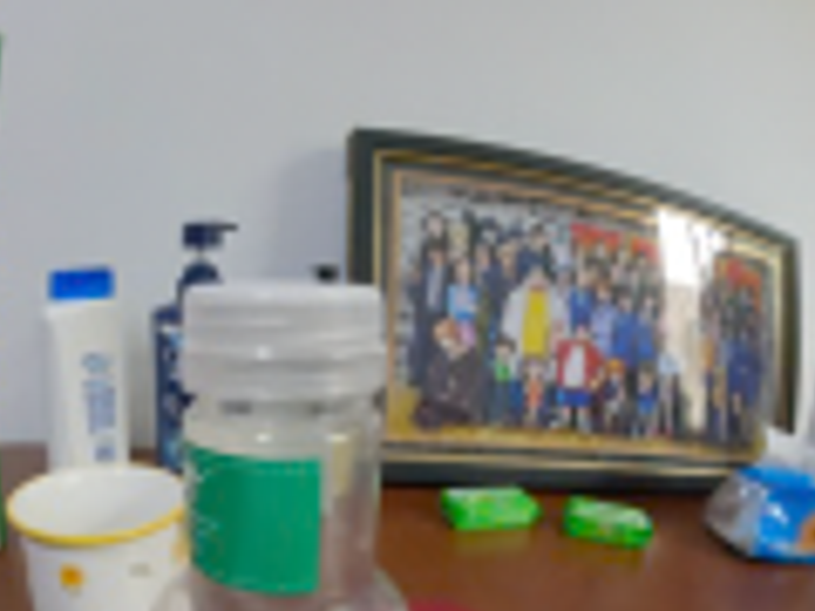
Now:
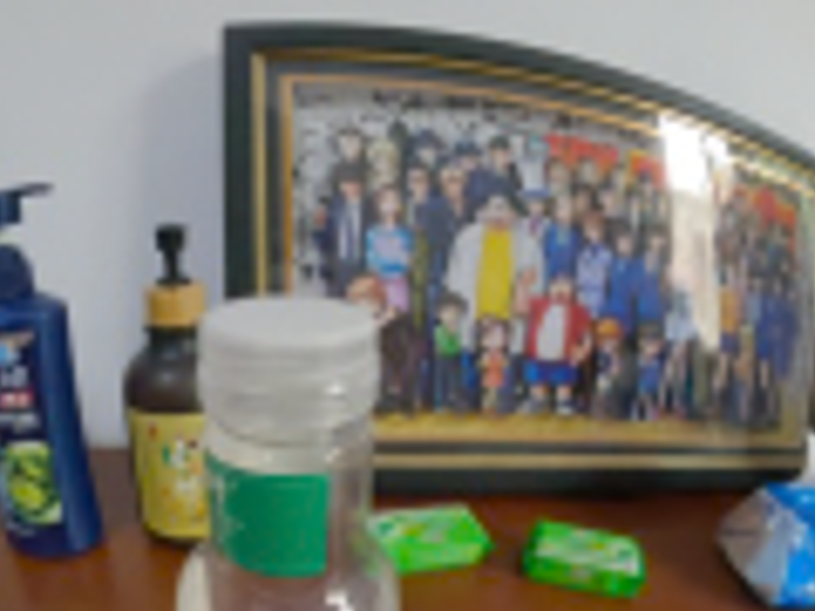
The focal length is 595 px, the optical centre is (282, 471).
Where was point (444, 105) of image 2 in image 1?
[501, 200]
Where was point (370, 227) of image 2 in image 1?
[450, 285]
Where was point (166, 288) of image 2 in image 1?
hidden
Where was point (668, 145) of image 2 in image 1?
[661, 230]
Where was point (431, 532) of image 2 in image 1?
[496, 501]
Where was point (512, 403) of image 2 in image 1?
[546, 420]
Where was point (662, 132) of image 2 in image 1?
[656, 220]
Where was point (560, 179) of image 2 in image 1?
[581, 256]
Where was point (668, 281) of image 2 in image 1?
[659, 331]
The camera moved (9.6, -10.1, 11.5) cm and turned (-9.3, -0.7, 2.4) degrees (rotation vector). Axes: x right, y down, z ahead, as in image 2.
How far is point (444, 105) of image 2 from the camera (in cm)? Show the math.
In image 1: (501, 200)
Lens distortion: too large to triangulate
Depth by eye ≈ 34.3 cm
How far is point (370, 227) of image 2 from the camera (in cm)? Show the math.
In image 1: (450, 285)
Lens distortion: too large to triangulate
Depth by eye ≈ 37.8 cm
